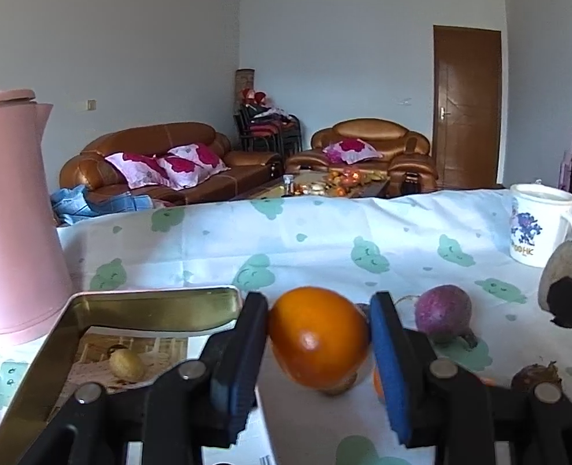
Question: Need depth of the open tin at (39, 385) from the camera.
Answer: About 0.6 feet.

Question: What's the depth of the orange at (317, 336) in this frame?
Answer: About 0.4 feet.

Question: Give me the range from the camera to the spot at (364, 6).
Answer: About 12.2 feet.

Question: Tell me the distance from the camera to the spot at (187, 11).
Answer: About 10.9 feet.

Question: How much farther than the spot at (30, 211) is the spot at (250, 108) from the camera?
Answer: About 12.9 feet.

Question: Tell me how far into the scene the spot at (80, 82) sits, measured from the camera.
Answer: About 7.6 feet.

